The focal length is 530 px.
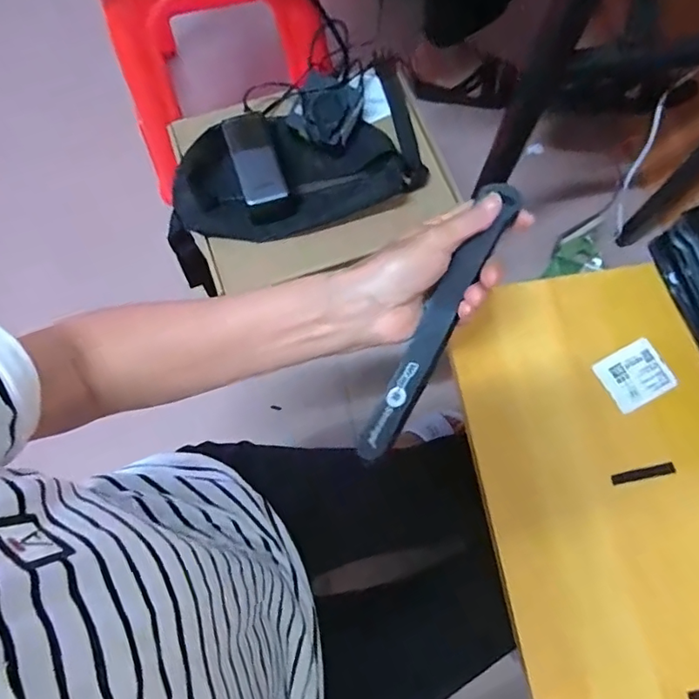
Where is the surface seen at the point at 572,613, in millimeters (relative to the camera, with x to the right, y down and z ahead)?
(182, 216, 431)

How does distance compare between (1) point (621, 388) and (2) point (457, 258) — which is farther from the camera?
(1) point (621, 388)

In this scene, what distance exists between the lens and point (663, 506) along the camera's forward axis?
482 millimetres

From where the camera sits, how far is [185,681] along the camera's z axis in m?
0.250

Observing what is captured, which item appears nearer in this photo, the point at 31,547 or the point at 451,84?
the point at 31,547

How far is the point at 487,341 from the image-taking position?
46.6 cm

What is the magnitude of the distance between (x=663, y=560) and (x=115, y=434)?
2.720ft

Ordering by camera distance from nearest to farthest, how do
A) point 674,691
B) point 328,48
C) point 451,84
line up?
point 674,691
point 328,48
point 451,84

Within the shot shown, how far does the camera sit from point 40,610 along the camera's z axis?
0.197 metres

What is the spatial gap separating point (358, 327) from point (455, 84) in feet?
3.255

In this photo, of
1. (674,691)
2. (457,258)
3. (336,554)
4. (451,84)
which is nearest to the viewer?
(457,258)

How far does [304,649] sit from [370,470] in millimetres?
198

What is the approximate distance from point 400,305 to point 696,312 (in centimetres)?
31.8

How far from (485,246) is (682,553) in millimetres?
339

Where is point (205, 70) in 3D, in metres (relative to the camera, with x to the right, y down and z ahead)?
(-0.362, -0.705, 1.330)

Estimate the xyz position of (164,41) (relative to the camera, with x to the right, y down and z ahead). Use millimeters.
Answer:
(-380, -634, 1085)

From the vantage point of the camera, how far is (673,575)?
0.447 metres

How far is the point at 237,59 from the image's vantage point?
131.5 centimetres

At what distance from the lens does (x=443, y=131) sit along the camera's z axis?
121.8 cm

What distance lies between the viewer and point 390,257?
1.004ft

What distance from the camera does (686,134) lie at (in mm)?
992

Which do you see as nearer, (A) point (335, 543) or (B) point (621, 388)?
(B) point (621, 388)

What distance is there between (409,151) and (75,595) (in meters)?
0.610
